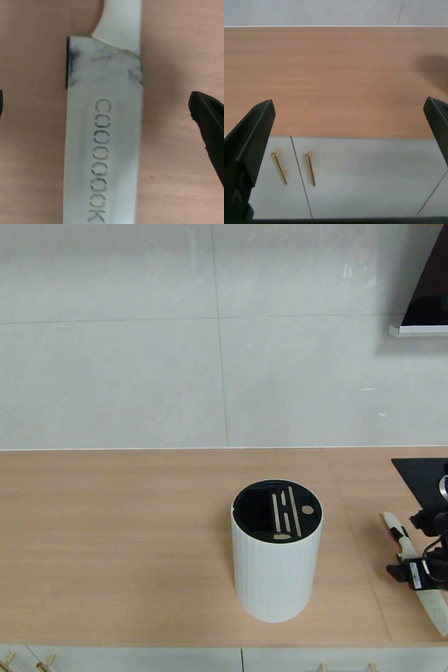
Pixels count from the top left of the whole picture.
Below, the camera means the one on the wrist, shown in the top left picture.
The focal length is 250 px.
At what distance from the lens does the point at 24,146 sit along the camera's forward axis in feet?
0.462

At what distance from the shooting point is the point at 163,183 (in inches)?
6.16

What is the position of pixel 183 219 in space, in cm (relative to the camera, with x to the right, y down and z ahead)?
(4.3, 6.6, 15.9)

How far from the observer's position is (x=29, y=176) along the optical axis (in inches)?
5.62

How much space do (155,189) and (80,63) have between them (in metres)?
0.088

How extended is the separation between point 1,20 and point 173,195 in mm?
145

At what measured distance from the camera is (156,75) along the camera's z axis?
155 mm

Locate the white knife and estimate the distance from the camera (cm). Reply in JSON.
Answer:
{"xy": [107, 119], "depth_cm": 13.5}

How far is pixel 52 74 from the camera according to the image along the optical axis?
0.462ft

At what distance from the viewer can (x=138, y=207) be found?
154 millimetres

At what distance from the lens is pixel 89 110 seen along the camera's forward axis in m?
0.134

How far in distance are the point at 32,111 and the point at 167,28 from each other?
0.312 feet

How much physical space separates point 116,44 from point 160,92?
41mm

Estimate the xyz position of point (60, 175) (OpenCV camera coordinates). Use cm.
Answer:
(-3.1, 3.8, 14.7)

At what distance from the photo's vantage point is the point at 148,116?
0.155 m
